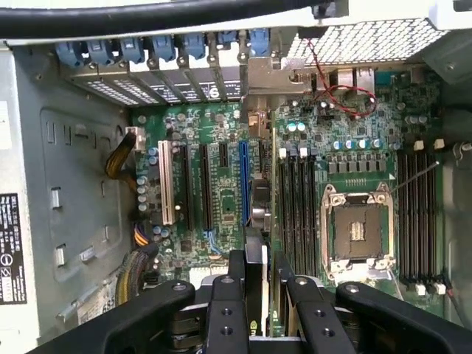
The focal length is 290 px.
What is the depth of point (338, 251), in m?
0.305
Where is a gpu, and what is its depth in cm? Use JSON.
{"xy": [256, 254], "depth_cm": 13.6}
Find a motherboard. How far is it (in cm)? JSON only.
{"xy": [221, 141], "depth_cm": 30.7}
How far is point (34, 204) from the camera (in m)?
0.170
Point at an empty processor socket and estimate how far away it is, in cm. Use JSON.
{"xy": [356, 231], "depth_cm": 30.5}
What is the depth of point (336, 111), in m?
0.300
